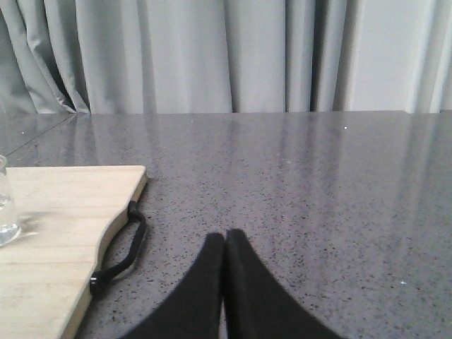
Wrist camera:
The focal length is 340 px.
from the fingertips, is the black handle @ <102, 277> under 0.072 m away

no

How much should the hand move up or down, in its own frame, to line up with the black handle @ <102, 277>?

down: 0.086 m

